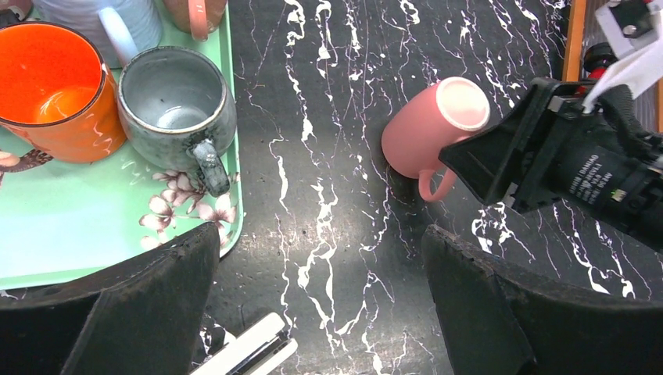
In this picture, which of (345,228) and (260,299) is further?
(345,228)

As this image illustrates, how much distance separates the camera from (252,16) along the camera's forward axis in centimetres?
41.1

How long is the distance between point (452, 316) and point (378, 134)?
1.019 ft

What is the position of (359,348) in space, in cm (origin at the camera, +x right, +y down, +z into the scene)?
(3.3, 15.5, 32.9)

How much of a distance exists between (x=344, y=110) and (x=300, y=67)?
74mm

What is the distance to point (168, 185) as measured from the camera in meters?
0.326

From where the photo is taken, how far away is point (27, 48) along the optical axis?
0.262 metres

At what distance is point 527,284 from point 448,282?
39 millimetres

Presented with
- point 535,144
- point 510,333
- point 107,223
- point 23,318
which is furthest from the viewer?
point 107,223

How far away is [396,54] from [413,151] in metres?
0.171

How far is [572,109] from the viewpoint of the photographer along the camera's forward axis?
215 millimetres

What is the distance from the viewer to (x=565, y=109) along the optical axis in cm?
21.7

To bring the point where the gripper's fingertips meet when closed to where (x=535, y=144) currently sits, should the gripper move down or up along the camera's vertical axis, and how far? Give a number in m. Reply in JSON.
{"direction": "up", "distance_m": 0.052}

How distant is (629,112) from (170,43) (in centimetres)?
41.4

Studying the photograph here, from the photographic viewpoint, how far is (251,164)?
14.05 inches

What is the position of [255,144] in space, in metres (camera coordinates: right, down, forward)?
(-0.076, -0.050, 0.364)

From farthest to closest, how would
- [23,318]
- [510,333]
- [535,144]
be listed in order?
[535,144]
[510,333]
[23,318]

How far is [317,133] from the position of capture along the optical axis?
0.386 metres

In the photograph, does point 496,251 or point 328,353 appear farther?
point 496,251

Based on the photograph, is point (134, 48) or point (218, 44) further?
point (218, 44)

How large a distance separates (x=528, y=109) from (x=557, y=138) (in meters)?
0.027

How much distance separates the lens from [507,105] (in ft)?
1.538

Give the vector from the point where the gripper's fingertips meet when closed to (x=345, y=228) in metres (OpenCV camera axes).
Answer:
(0.023, 0.022, 0.212)

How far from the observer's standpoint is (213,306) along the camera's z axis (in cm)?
31.0

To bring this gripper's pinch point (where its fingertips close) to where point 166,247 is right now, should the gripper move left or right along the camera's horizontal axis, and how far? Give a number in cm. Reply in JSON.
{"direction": "left", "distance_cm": 5.0}

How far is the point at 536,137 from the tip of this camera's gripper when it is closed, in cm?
19.1

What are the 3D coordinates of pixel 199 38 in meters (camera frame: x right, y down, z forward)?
(-0.120, -0.145, 0.319)
